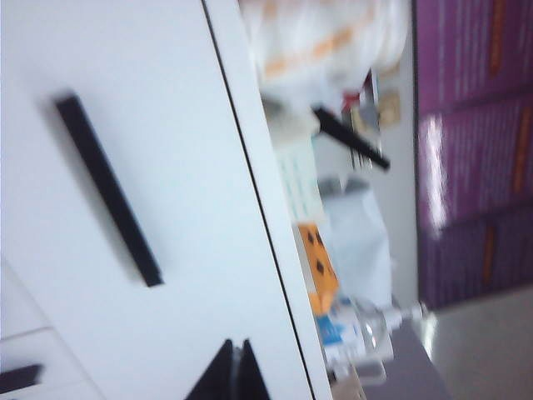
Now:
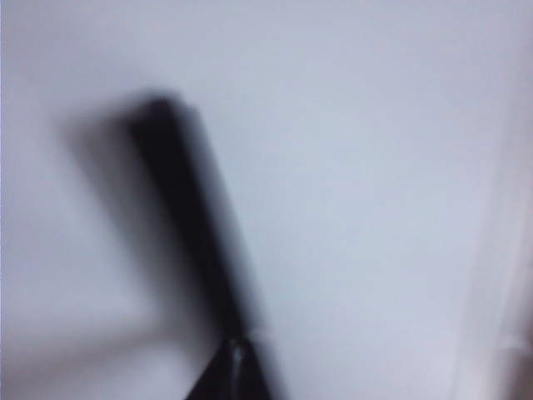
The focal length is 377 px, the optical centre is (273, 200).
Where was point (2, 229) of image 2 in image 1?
[14, 145]
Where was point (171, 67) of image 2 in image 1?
[79, 79]
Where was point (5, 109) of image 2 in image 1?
[17, 94]
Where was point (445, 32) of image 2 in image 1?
[196, 66]
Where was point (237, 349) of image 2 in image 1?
on the gripper
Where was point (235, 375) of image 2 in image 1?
on the gripper
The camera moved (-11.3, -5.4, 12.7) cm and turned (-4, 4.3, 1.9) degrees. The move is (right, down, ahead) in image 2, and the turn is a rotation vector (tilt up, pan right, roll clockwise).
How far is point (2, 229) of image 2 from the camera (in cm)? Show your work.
In image 1: (14, 145)
Lens distortion: small
With the camera's turn undone = (14, 145) rotated by (4, -4.3, -1.9) degrees = (-36, 124)
Disparity in y = 124 - 229 = -105 px
Pixels from centre = 124 - 200 = -76 px
Depth = (focal length · move down - pixels from centre · move ahead) / disparity = (377 · (-5.4) - (-76) · 12.7) / (-105) = (-2035.8 - (-965.2)) / (-105) = -1070.6 / (-105) = 10.2 cm
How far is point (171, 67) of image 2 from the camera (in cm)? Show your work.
In image 1: (79, 79)
Lens distortion: small
With the camera's turn undone = (79, 79) rotated by (4, -4.3, -1.9) degrees = (31, 51)
Disparity in x = 31 - 171 = -140 px
Pixels from centre = 31 - 273 = -242 px
Depth = (focal length · move right - pixels from centre · move ahead) / disparity = (377 · (-11.3) - (-242) · 12.7) / (-140) = (-4260.1 - (-3073.4)) / (-140) = -1186.7 / (-140) = 8.5 cm
